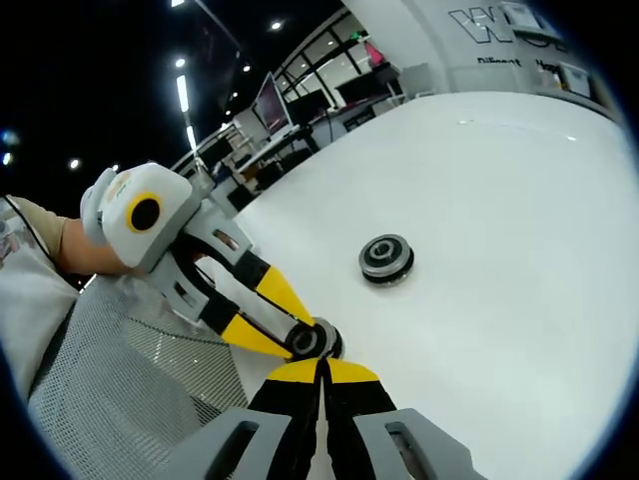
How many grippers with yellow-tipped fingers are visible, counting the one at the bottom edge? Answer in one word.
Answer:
Two
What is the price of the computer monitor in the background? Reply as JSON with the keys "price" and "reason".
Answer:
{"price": null, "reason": "The price can't be told from the photo."}
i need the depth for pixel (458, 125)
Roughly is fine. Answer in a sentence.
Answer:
Relative to the camera, pixel (458, 125) sits at a depth of 32 centimetres.
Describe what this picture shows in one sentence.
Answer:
In an office-like room, a hand-held gripper with yellow-tipped fingers grasps a round metal part at the edge of a white table, while a similar part lies nearby and another gripper's fingers reach in from the bottom.
